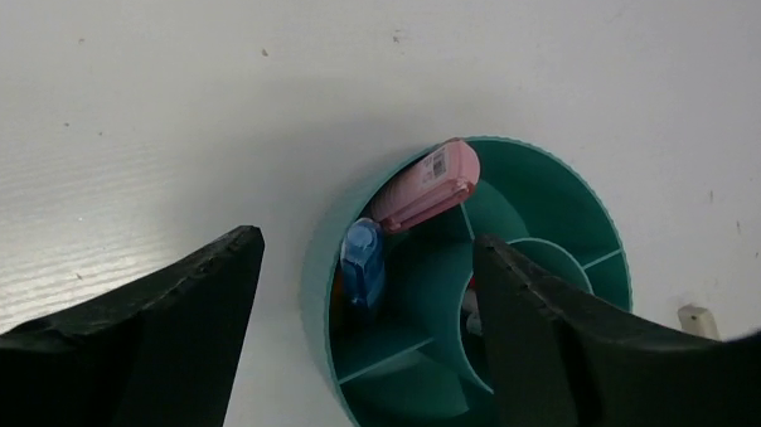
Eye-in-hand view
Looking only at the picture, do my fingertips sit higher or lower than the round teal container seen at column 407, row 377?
higher
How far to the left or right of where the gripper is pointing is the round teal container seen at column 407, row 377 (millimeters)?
right: 19
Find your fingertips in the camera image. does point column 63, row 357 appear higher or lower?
lower
